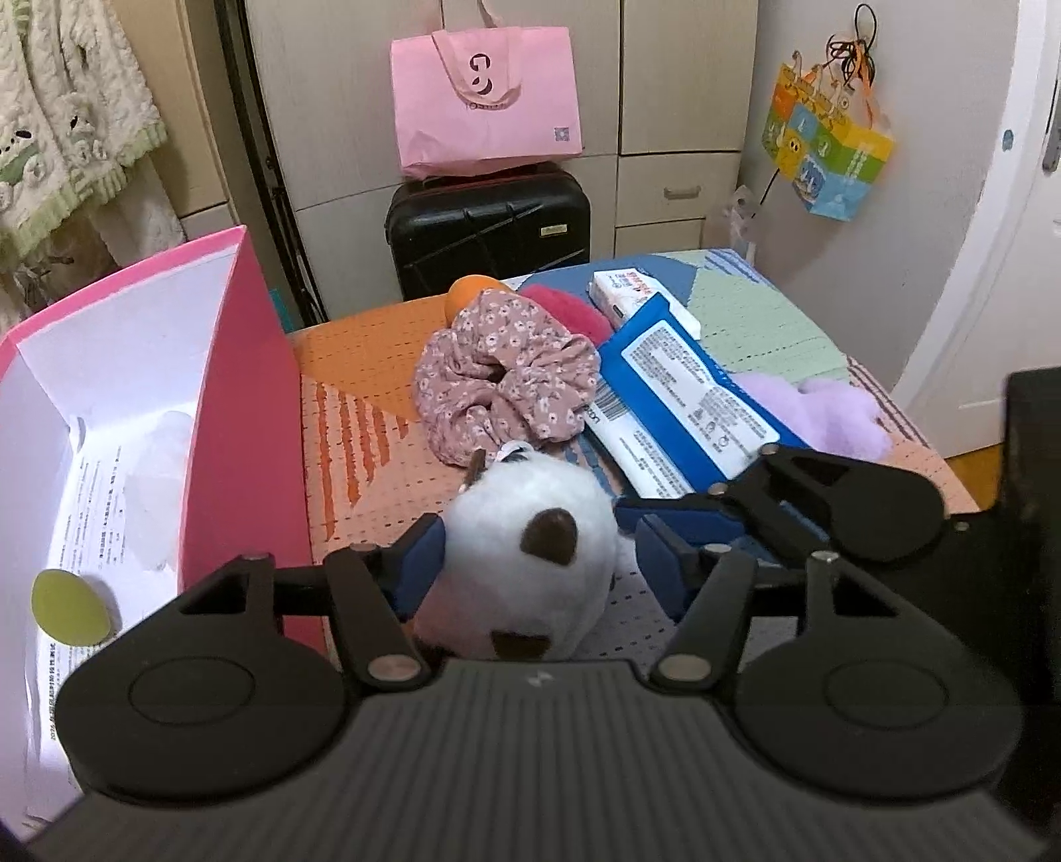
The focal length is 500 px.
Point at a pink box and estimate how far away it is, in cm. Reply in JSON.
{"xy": [178, 336], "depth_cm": 23.9}
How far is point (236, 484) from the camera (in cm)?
14.3
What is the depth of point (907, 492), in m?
0.127
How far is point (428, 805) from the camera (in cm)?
3.6
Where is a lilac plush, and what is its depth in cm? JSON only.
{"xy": [830, 414], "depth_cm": 21.1}
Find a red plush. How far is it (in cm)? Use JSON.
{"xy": [569, 309], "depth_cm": 25.8}
